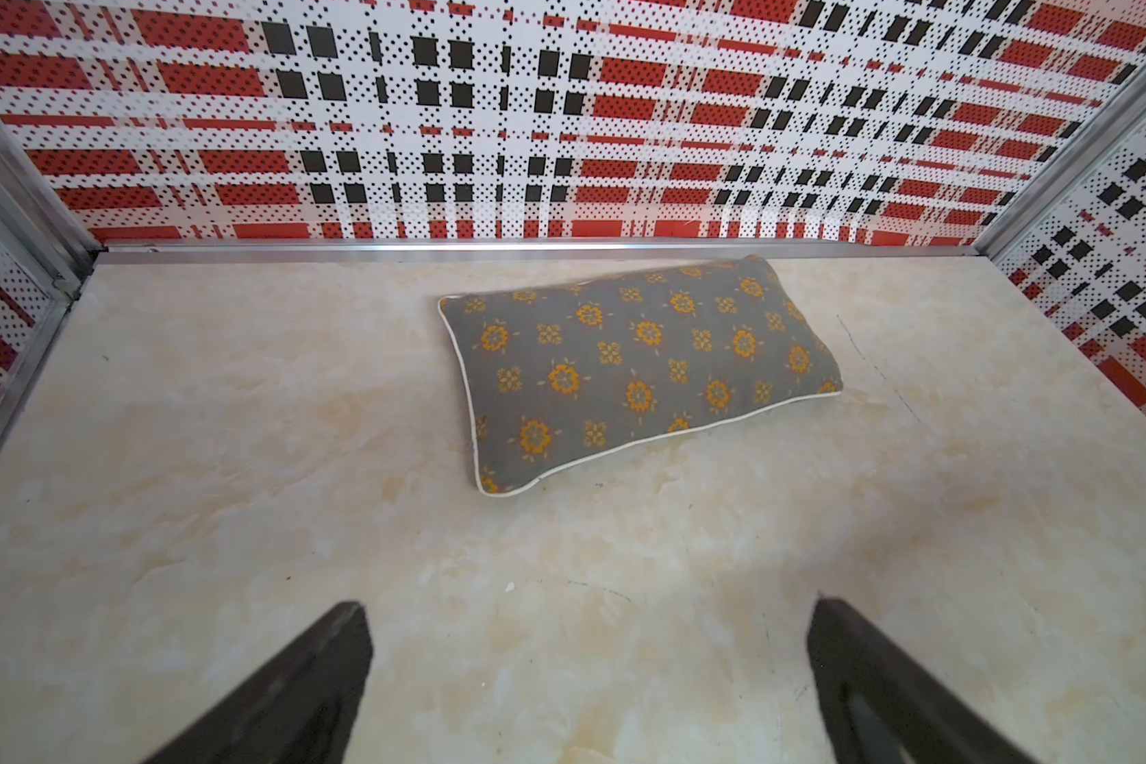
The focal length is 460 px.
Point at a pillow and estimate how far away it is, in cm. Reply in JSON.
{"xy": [605, 363], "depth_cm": 37.5}
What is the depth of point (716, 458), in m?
0.413
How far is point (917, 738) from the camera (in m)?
0.065
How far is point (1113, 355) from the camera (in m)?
0.651
